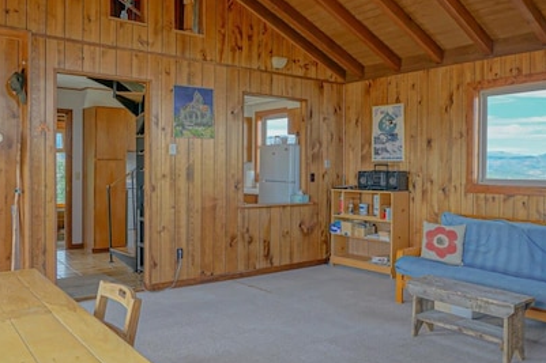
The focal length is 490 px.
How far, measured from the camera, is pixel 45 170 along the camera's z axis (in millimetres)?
4614

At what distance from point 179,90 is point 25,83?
1395 mm

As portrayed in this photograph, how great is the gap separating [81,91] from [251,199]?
3.06 meters

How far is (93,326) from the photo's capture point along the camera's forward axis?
176 centimetres

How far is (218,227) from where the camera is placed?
5585 millimetres

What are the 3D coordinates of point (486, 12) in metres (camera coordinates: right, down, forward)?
(2.05, -1.62, 4.46)

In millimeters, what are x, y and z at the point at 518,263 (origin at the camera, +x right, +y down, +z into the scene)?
(2205, 736, 4212)

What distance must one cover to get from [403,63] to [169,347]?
4.10 m

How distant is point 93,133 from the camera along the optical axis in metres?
7.49

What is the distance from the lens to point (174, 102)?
5.24 meters

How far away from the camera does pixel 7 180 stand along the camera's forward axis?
463 cm

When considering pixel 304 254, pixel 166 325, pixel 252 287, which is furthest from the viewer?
pixel 304 254

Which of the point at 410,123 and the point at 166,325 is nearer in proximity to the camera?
the point at 166,325

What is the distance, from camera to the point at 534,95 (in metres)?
4.64

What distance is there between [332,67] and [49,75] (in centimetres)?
336

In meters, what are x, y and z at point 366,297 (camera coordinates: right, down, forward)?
(0.93, 1.14, 4.78)

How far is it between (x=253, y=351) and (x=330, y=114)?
12.5 feet

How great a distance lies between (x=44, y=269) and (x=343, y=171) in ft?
12.2

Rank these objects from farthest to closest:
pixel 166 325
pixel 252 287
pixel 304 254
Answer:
pixel 304 254
pixel 252 287
pixel 166 325

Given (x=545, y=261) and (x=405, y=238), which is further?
(x=405, y=238)

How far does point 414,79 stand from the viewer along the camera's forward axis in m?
5.68

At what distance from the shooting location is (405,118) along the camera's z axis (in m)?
5.79

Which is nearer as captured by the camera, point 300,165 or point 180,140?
point 180,140
